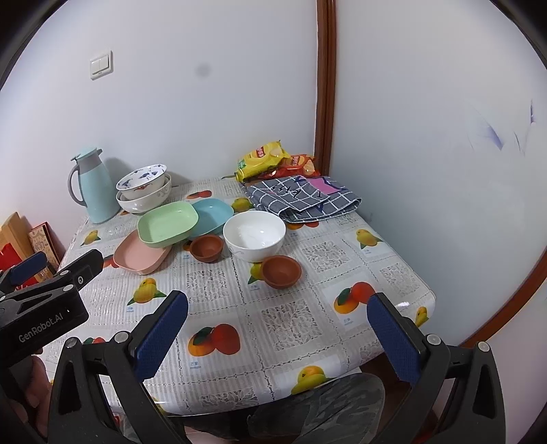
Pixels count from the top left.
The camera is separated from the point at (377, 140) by 55 cm.
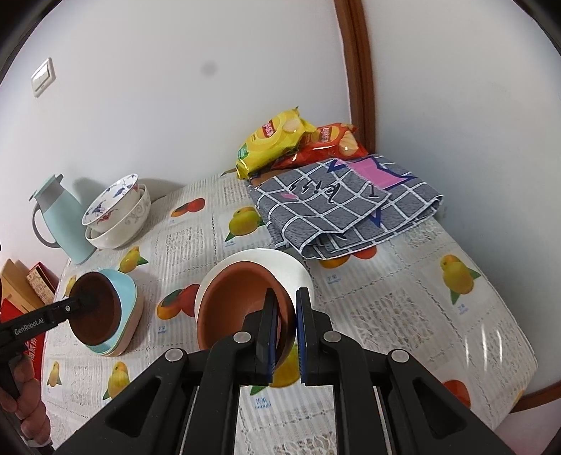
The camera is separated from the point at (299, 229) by 26 cm.
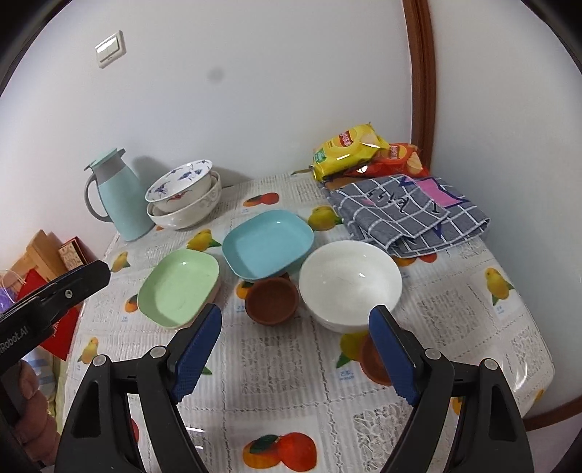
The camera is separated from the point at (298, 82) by 44 cm.
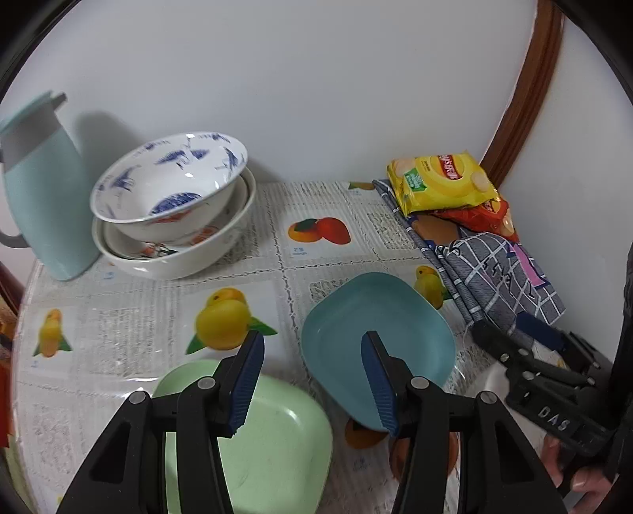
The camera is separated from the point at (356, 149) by 37 cm.
